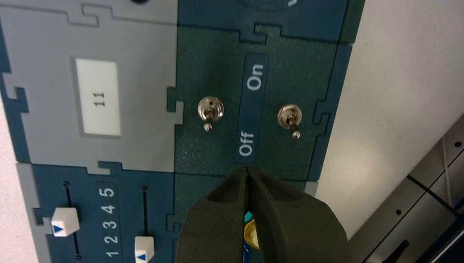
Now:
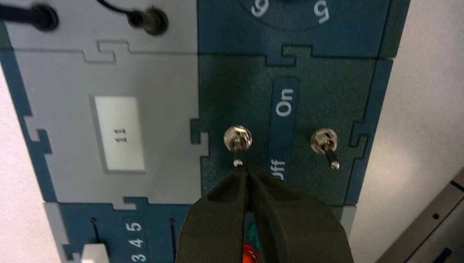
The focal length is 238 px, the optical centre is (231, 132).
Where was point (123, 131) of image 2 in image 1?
[102, 95]
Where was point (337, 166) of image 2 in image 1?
[297, 136]
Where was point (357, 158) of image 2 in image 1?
[319, 135]
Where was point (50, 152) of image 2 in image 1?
[27, 111]
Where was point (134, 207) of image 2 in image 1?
[108, 172]
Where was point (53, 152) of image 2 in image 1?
[30, 111]
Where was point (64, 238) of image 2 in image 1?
[35, 201]
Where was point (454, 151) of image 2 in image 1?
[412, 146]
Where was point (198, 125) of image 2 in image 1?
[174, 93]
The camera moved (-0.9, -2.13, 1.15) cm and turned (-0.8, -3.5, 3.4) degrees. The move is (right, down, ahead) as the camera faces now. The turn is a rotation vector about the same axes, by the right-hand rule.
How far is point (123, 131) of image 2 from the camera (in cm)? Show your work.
In image 1: (102, 95)
Lens distortion: small
Corrected for the turn = (102, 95) rotated by (0.8, 3.5, -3.4) degrees = (118, 100)
Disparity in y = 100 − 131 = -31 px
Pixels from centre = 100 − 132 = -32 px
Depth = (focal length × move down − pixels from centre × move ahead) / disparity = (238 × (-2.13) − (-32) × 1.15) / (-31) = (-506.94 − (-36.8)) / (-31) = -470.14 / (-31) = 15.2 cm
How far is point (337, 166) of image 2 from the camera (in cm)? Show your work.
In image 1: (297, 136)
Lens distortion: small
Corrected for the turn = (297, 136) rotated by (0.8, 3.5, -3.4) degrees = (313, 128)
Disparity in y = 128 − 166 = -38 px
Pixels from centre = 128 − 132 = -4 px
Depth = (focal length × move down − pixels from centre × move ahead) / disparity = (238 × (-2.13) − (-4) × 1.15) / (-38) = (-506.94 − (-4.6)) / (-38) = -502.34 / (-38) = 13.2 cm
